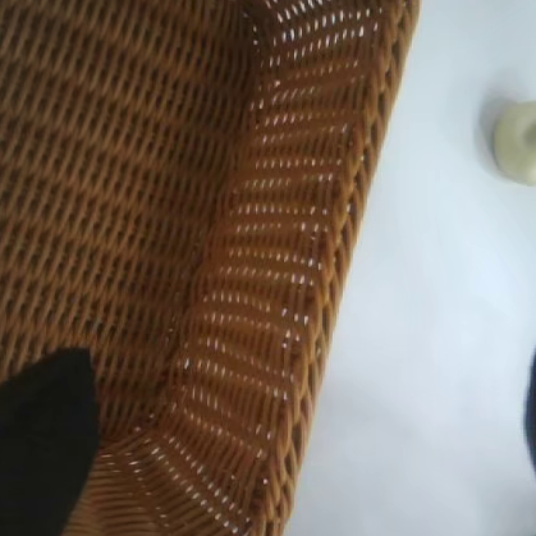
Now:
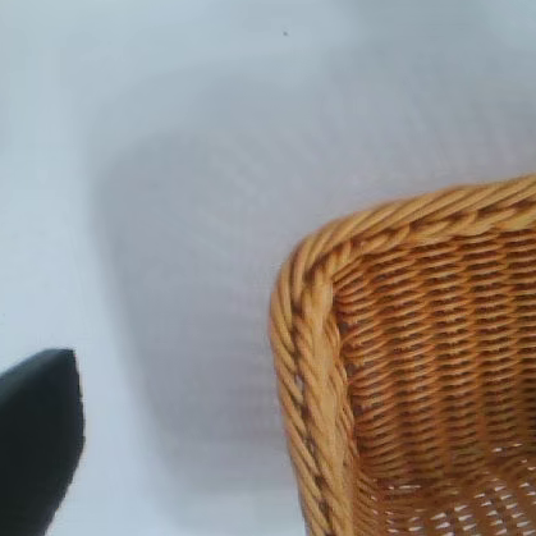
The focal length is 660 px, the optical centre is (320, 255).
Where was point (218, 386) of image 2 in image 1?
out of view
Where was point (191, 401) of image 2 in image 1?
out of view
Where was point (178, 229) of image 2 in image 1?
out of view
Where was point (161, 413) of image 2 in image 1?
out of view
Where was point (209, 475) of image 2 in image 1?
out of view
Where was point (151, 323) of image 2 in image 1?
out of view
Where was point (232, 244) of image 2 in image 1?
out of view
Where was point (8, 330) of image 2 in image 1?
out of view
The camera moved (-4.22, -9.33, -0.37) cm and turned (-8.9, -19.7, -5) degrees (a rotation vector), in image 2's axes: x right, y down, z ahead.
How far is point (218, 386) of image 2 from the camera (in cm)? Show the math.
In image 1: out of view, so can't triangulate
Depth by eye ~ 31.0 cm
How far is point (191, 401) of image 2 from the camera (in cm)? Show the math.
In image 1: out of view, so can't triangulate
Depth by eye ~ 30.9 cm
